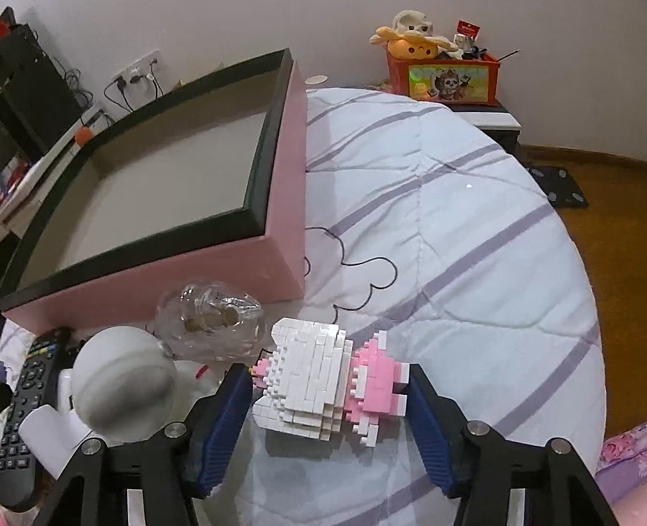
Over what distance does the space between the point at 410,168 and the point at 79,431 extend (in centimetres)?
27.1

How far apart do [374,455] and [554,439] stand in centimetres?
6.6

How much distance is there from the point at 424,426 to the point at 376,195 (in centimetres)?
12.7

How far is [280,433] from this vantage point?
10.9cm

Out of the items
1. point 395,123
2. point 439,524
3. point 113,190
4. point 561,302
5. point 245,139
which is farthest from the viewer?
point 113,190

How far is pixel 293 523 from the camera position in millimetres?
85

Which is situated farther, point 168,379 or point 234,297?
point 234,297

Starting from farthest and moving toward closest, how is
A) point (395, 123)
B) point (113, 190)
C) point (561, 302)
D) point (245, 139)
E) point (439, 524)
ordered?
point (113, 190) > point (245, 139) > point (395, 123) > point (561, 302) > point (439, 524)

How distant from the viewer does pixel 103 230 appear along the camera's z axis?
23.3 centimetres

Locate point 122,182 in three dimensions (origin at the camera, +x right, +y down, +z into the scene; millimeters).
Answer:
(-222, -96, 279)

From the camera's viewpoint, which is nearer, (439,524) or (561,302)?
(439,524)

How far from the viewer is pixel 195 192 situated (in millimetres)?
218

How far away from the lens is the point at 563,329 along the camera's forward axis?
4.10 inches

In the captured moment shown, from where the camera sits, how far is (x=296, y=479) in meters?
0.097

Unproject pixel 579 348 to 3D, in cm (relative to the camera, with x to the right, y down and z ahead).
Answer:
(11.6, 3.5, 9.7)

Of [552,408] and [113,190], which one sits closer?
[552,408]

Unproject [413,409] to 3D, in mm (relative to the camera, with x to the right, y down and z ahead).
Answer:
(31, 50, 94)

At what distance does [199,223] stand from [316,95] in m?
0.232

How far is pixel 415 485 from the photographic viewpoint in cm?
8.6

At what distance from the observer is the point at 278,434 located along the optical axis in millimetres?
109

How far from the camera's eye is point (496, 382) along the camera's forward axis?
10.1 centimetres

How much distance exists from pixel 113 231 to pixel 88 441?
22.3cm

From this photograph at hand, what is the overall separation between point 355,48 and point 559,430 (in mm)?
1130
